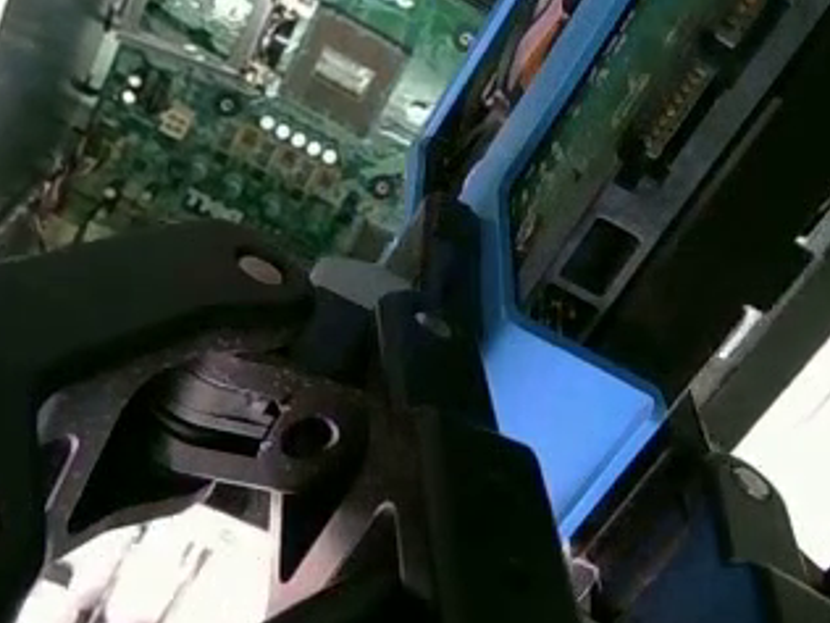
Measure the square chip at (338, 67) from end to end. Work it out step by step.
Actual size ≈ 4.0 cm
Endpoints: (302, 49), (388, 94)
Size in pixels = √((388 - 302)² + (94 - 49)²) = 97 px
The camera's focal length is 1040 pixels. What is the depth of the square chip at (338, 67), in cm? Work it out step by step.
Depth = focal length × actual size / size in pixels = 1040 × 4.0 / 97 = 42.9 cm
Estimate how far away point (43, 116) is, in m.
0.395
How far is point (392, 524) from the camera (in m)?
0.094
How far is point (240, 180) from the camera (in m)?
0.457
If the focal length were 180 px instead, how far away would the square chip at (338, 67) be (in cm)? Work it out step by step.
Depth = focal length × actual size / size in pixels = 180 × 4.0 / 97 = 7.4 cm
